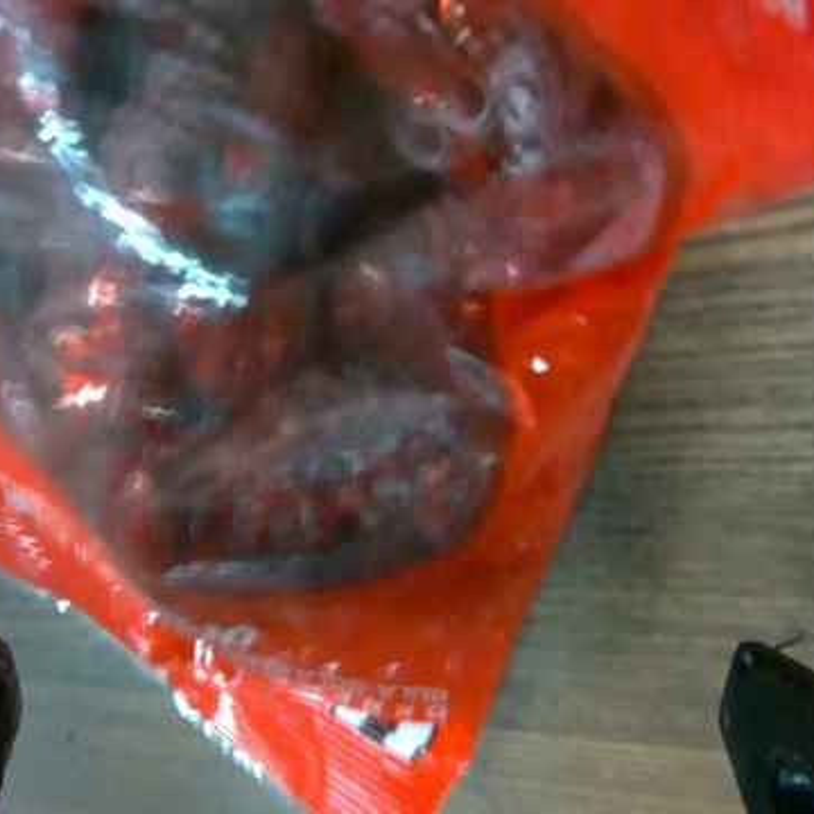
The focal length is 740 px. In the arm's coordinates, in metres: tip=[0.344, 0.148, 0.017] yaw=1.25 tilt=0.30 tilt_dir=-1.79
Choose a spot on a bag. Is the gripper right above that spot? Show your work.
Bag: at (328, 444)
Going straight down, the gripper lands at: (376, 657)
Error right in the image ≈ -0.006 m
Error up in the image ≈ 0.031 m
Image right, in the arm's axes = (cos(yaw), sin(yaw)) = (cos(1.25), sin(1.25)) = (0.315, 0.949)
Image up, in the arm's axes = (-sin(yaw), cos(yaw)) = (-0.949, 0.315)
Move = error right × image right + error up × image up = -0.006 × (0.315, 0.949) + 0.031 × (-0.949, 0.315) = (-0.031, 0.004) m
Goal = tip + move = (0.344, 0.148) + (-0.031, 0.004) = (0.313, 0.152) m
Distance to move = √((-0.031)² + 0.004²) = 0.031 m
Lined up (within 0.02 m)? 0.031 ≥ 0.02, so no
